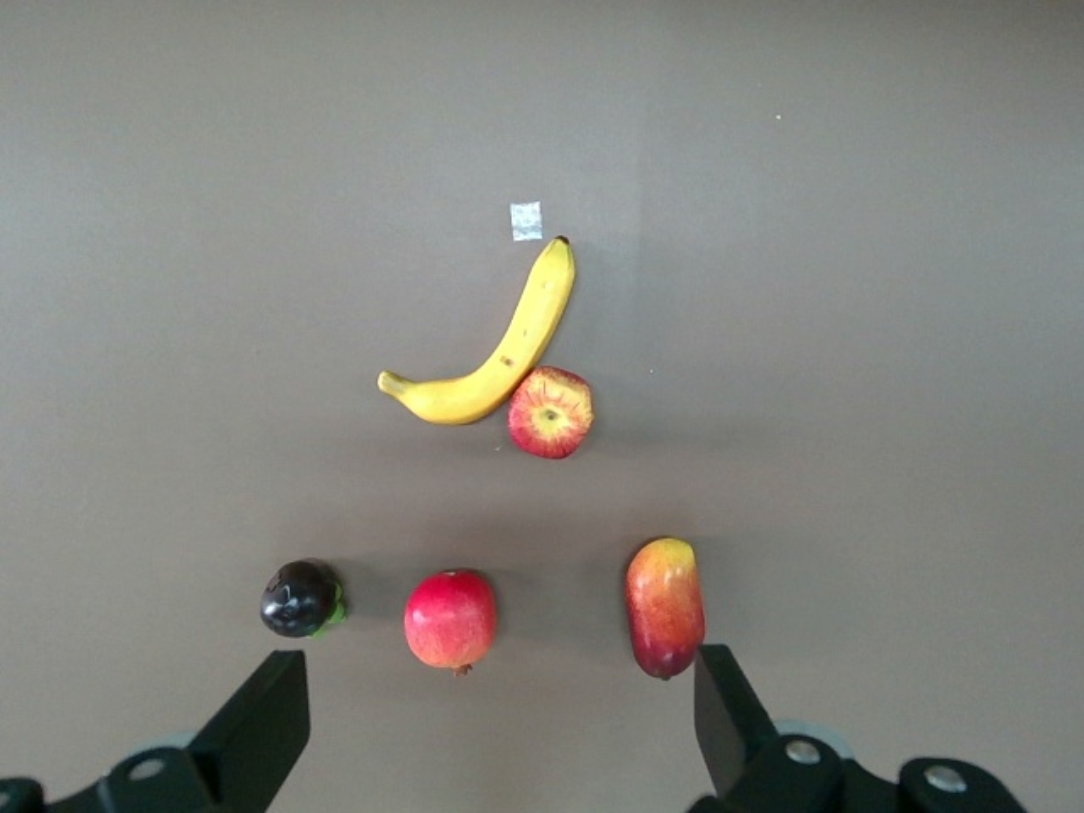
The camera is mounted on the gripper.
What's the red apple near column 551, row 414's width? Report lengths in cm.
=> About 6.2 centimetres.
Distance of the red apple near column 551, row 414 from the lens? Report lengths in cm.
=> About 49.7 centimetres.
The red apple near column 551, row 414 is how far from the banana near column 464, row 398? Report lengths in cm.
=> About 7.5 centimetres.
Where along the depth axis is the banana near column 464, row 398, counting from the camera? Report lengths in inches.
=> About 20.6 inches.
